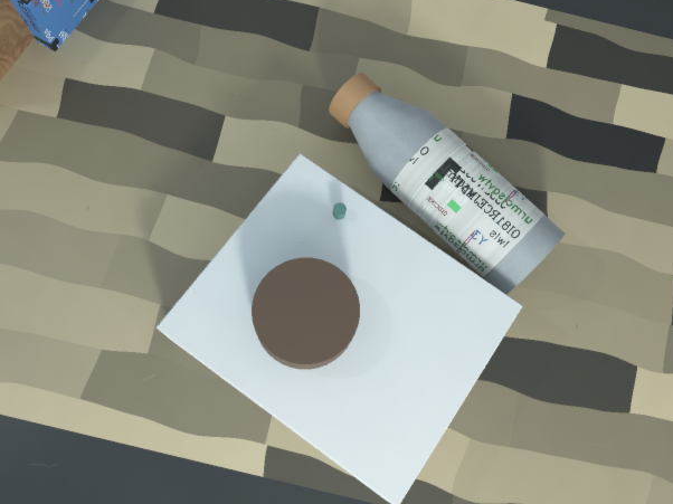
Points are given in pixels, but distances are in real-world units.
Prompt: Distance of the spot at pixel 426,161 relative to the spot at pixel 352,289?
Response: 3 in

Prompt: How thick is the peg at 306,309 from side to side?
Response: 2 in

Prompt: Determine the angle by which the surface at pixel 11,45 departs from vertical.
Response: 0 degrees

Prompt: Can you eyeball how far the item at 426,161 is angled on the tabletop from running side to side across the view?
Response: 45 degrees

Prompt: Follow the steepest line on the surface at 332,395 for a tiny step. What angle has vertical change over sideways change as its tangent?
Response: 0 degrees

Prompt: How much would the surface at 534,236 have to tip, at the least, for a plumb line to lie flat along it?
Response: 87 degrees

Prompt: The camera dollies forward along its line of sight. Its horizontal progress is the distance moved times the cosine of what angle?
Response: 73 degrees

